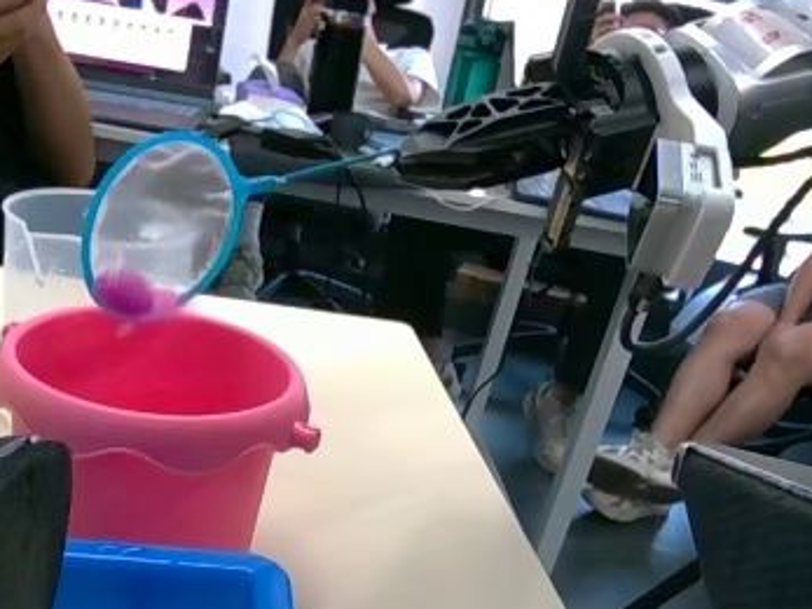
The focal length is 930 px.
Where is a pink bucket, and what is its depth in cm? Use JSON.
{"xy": [167, 460], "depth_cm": 32.3}
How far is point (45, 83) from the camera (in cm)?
107.4
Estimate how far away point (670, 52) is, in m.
0.395
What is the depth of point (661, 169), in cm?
34.3
